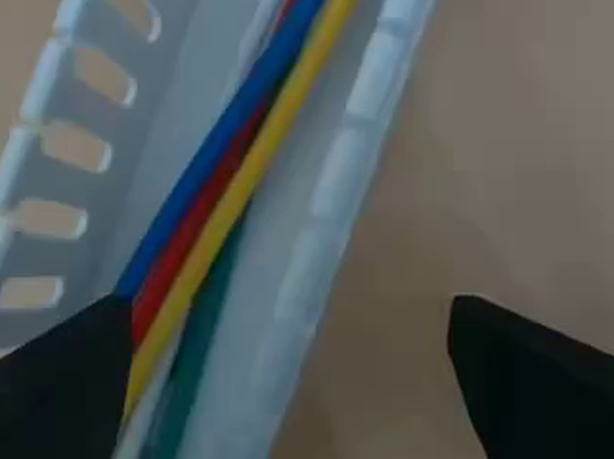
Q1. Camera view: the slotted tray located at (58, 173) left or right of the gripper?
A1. Left, judging by the image.

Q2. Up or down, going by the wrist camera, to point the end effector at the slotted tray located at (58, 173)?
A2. Shift up.

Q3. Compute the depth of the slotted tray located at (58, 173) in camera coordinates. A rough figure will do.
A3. Depth: 0.12 meters.

